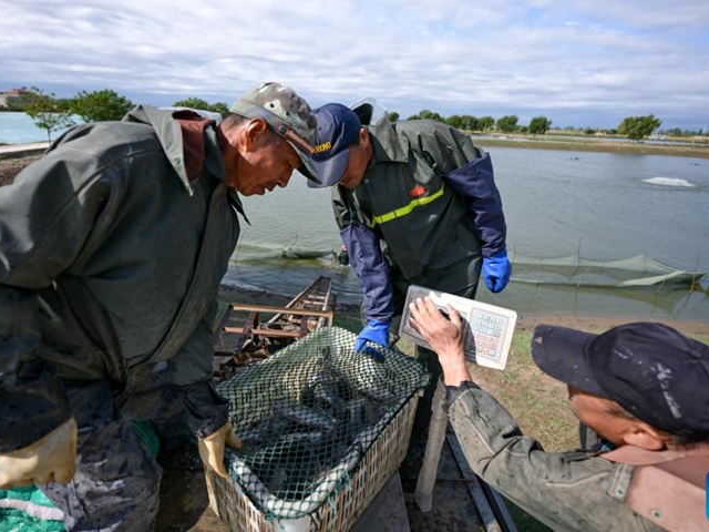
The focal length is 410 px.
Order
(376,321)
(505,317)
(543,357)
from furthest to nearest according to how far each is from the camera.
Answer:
(376,321) → (505,317) → (543,357)

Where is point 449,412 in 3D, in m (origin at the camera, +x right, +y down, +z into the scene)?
(0.41, 0.64, 1.81)

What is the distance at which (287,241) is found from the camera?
12972 millimetres

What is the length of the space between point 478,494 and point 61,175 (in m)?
3.10

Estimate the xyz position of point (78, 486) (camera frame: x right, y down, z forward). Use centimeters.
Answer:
(-131, 104, 187)

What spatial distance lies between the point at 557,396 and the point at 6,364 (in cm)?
501

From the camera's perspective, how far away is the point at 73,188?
3.87 ft

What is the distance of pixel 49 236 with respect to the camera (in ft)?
3.80

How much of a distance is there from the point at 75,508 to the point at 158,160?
1757 millimetres

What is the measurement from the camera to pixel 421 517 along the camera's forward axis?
2742 mm

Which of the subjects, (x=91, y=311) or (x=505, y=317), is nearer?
(x=91, y=311)

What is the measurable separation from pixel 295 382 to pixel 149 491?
948mm

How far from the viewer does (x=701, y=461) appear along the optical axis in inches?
51.2

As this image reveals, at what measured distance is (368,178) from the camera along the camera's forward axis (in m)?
2.64

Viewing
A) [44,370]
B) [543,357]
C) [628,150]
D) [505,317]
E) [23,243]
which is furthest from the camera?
[628,150]

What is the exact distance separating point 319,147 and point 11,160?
1003 inches

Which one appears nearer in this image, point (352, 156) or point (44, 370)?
point (44, 370)

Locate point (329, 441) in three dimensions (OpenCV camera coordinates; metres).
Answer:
(-0.14, 0.94, 2.18)

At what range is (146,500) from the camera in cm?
206

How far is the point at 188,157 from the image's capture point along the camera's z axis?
145 cm

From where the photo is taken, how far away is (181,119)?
65.1 inches

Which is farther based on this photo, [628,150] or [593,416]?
[628,150]

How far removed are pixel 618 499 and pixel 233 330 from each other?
346 cm
